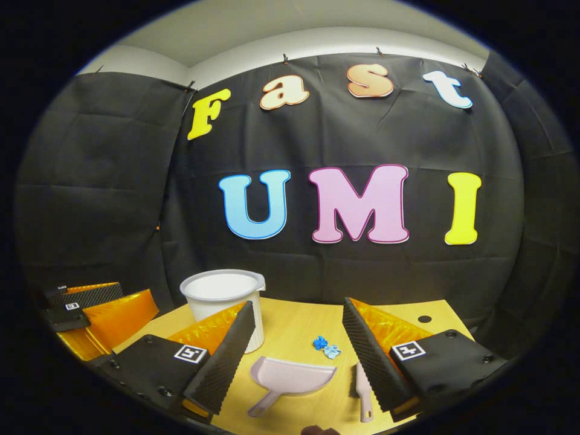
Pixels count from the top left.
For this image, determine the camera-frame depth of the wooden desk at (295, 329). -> Looks like 21.9 inches.
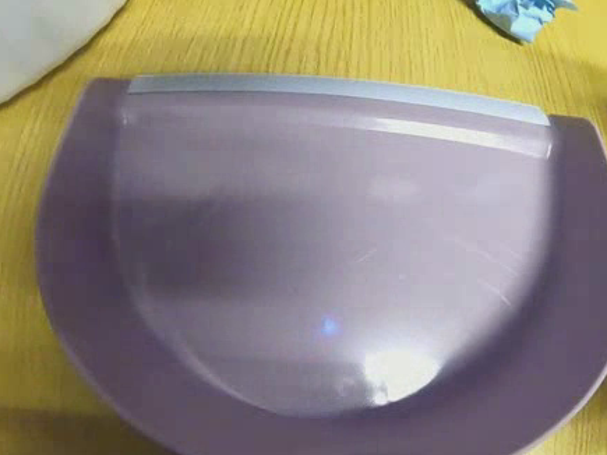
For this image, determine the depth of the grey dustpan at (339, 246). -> Looks like 6.2 inches.
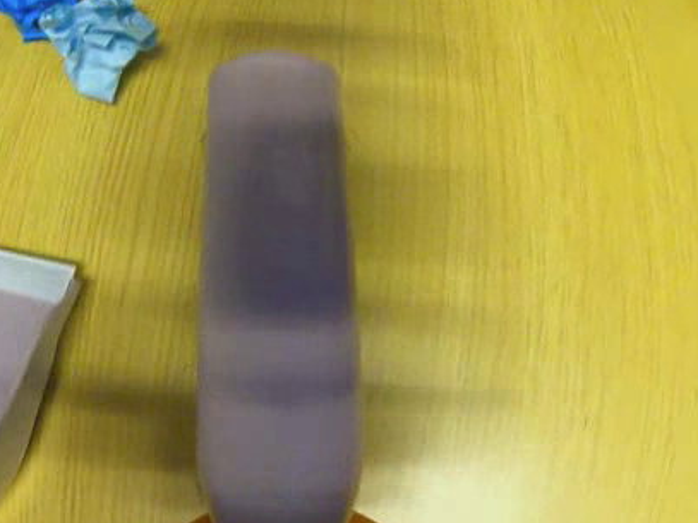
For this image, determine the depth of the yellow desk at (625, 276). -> Looks like 8.0 inches.
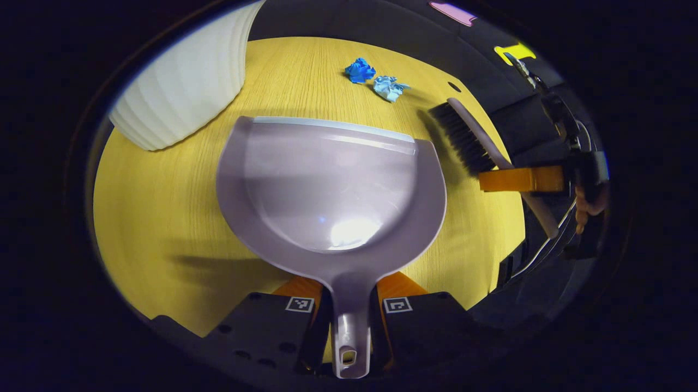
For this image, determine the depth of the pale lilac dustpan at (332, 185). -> Looks like 6.2 inches.
